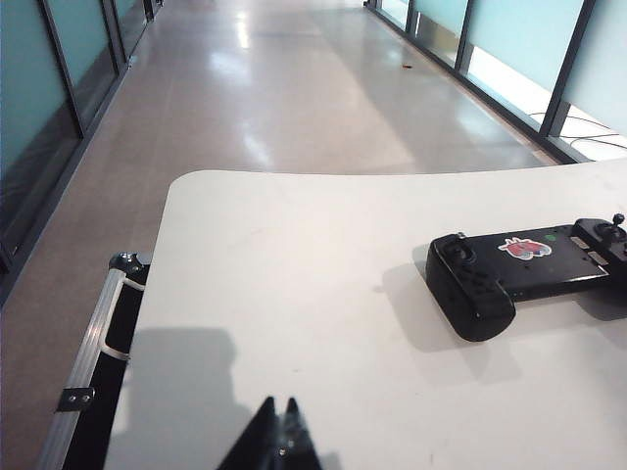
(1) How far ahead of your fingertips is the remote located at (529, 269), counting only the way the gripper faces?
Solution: 0.287 m
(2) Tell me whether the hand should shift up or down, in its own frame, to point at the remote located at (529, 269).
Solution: down
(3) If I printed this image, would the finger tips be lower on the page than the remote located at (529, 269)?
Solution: yes
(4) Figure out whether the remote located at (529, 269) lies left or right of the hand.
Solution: right
